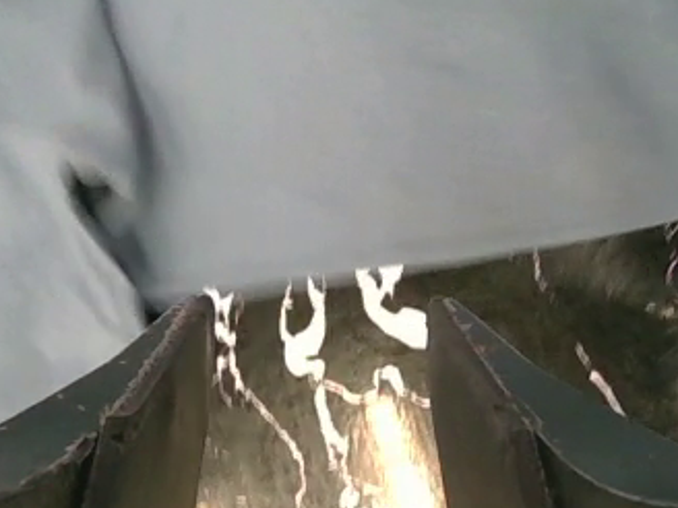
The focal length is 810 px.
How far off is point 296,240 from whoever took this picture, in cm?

32 centimeters

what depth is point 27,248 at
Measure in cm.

37 centimeters

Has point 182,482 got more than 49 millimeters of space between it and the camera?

yes

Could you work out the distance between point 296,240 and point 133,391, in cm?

22 centimeters

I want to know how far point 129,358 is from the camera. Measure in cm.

11 centimeters

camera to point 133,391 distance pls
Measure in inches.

4 inches

